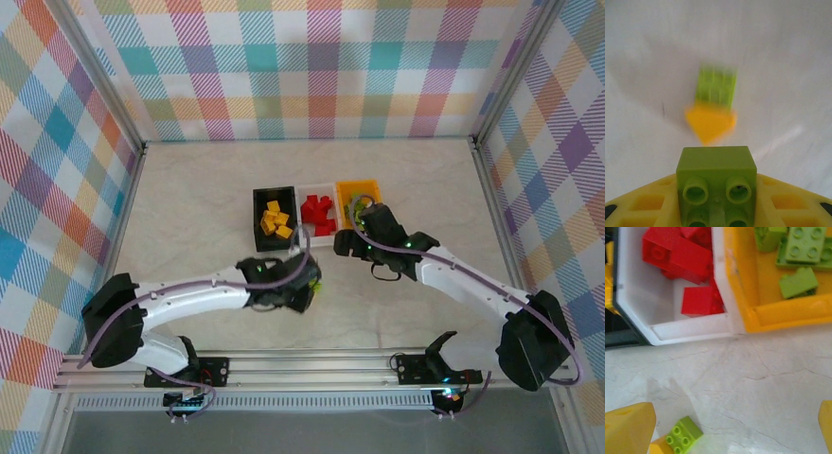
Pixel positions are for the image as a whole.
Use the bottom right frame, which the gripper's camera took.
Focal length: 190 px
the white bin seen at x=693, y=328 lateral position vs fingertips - Left by 4.5 centimeters
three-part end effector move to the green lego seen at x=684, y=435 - Left by 5.9 centimeters / down by 11.9 centimeters / forward by 7.5 centimeters
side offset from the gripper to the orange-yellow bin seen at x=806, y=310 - Right by 6.1 centimeters
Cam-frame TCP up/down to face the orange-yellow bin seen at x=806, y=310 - Up
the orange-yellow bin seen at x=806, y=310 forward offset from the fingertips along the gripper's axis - 8.6 centimeters
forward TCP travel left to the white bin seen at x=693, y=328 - 11.7 centimeters
